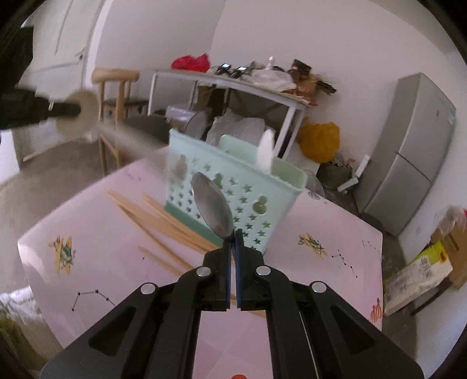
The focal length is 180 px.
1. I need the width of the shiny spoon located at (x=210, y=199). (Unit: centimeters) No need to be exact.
2 cm
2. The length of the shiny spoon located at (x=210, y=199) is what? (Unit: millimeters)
44 mm
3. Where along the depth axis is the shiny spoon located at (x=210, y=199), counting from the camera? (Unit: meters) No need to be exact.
0.11 m
